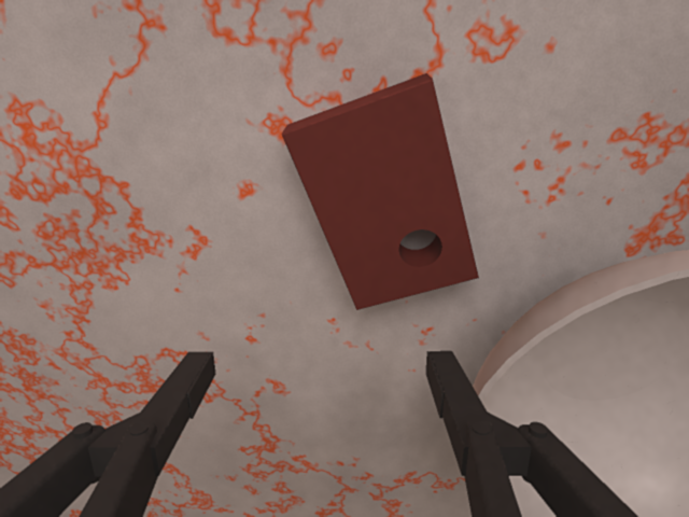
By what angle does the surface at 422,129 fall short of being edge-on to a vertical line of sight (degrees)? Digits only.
90
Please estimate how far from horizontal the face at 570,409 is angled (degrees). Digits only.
8
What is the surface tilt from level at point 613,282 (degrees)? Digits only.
73
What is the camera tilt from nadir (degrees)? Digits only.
31
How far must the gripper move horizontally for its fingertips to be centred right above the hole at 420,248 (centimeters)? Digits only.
5
